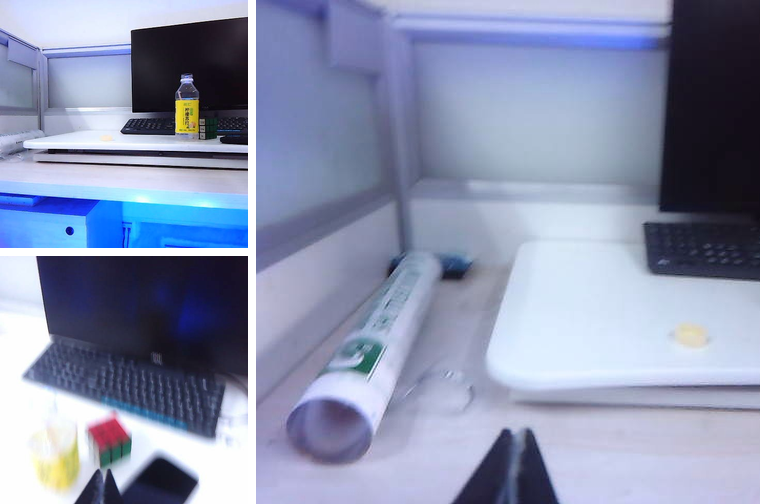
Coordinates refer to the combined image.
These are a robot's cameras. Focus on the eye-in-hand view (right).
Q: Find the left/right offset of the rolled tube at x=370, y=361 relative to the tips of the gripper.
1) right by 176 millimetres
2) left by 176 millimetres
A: 2) left by 176 millimetres
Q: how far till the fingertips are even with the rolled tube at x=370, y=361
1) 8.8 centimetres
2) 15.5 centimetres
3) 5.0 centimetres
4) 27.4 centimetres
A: 4) 27.4 centimetres
